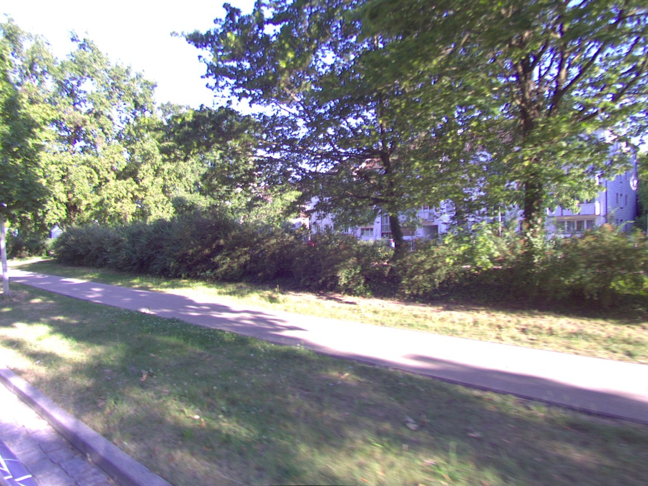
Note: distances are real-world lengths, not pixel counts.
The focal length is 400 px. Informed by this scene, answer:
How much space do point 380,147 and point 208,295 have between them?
225 inches

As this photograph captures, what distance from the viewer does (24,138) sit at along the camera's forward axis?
10567mm

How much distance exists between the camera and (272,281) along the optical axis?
11.1m

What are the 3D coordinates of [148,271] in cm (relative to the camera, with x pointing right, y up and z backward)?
(-691, -109, -1568)

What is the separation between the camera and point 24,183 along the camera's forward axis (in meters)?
10.7

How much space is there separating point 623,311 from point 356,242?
17.5ft

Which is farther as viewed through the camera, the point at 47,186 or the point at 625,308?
the point at 47,186

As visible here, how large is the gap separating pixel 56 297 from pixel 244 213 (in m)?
5.85

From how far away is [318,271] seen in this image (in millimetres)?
10363

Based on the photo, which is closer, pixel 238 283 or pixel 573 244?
pixel 573 244

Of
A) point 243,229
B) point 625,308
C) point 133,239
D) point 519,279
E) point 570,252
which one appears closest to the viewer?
point 625,308

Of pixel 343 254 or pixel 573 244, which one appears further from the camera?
pixel 343 254

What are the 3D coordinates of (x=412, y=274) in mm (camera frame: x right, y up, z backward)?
(1906, -666, -8774)

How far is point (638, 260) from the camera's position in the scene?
6.72 meters

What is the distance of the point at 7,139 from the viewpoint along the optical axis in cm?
1002

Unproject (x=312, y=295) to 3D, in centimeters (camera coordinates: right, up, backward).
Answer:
(-25, -112, -895)

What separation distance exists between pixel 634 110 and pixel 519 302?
361 centimetres

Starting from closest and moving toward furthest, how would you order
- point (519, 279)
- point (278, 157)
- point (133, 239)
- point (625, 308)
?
point (625, 308) → point (519, 279) → point (278, 157) → point (133, 239)

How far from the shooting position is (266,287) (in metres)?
10.2

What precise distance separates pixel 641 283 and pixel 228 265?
990 cm

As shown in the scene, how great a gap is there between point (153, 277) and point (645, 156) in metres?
13.8

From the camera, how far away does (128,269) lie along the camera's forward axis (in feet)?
55.2

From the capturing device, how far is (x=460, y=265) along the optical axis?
8428 mm
